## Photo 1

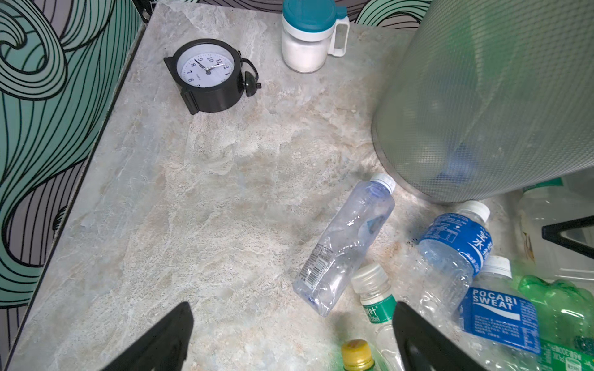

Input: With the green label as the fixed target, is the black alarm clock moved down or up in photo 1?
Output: down
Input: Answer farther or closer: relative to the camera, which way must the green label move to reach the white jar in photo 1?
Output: farther
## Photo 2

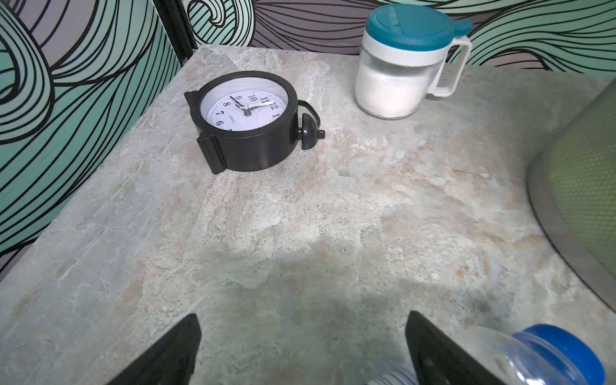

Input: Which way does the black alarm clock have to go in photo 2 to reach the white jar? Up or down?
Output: up
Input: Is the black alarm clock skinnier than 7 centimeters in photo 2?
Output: no
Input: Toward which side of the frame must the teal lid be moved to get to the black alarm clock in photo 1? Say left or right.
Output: left
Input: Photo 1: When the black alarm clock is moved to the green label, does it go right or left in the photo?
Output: right
